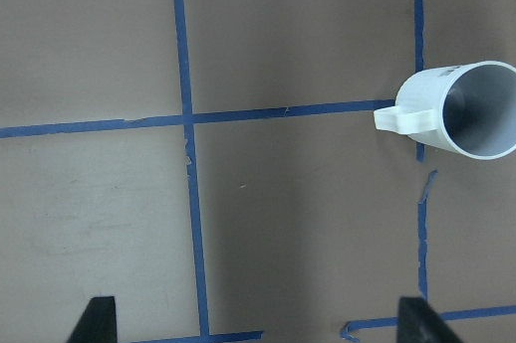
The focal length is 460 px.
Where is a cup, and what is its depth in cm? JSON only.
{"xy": [470, 110], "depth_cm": 46.6}
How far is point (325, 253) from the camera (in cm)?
49.4
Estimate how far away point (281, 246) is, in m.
0.490
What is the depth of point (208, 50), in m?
0.462
